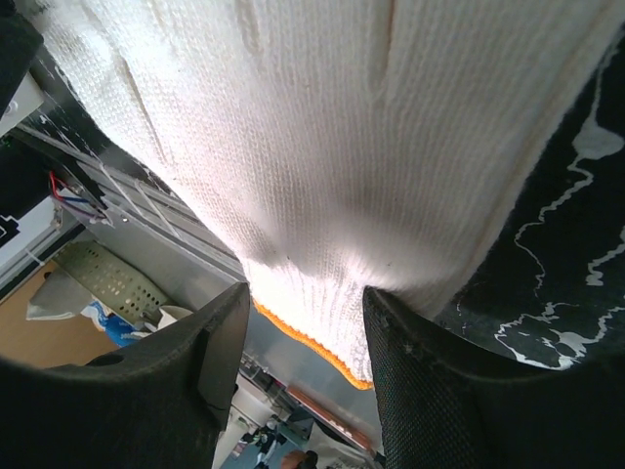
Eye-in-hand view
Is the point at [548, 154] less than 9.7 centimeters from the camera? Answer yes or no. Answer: yes
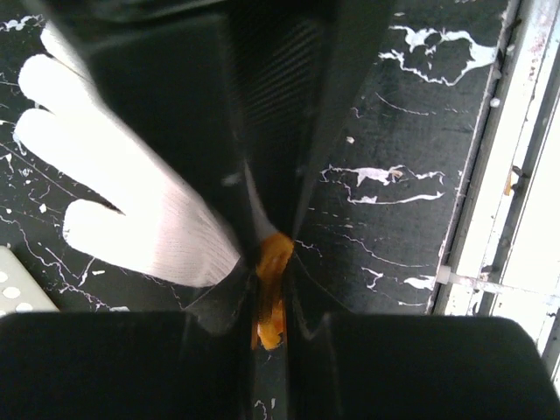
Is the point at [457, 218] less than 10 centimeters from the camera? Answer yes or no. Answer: no
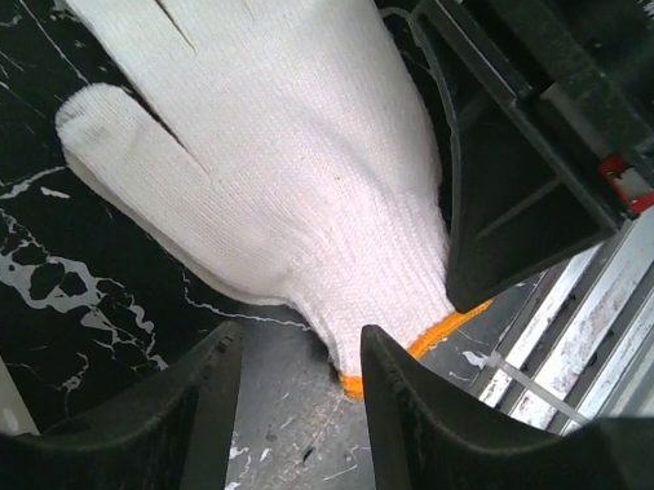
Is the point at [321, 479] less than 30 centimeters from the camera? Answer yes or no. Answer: yes
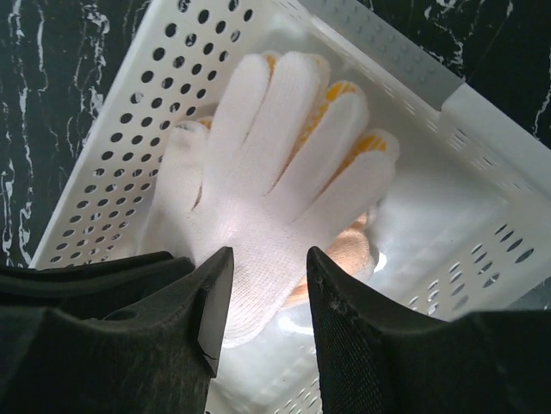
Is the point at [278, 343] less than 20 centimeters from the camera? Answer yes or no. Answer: no
